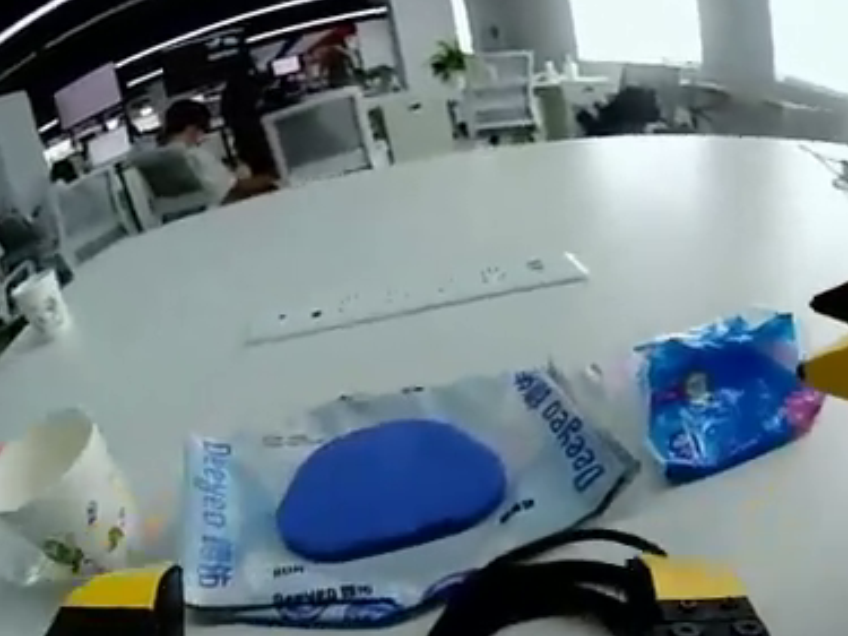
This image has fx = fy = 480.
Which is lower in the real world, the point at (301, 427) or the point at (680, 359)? the point at (301, 427)
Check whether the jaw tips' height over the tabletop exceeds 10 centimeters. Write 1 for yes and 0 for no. 0
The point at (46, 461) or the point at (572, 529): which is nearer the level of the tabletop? the point at (572, 529)
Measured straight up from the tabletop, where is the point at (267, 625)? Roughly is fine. 0 centimeters
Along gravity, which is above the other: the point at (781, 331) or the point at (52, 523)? the point at (52, 523)
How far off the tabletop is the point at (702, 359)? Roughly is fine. 3 centimeters
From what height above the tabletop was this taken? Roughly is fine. 19 centimeters
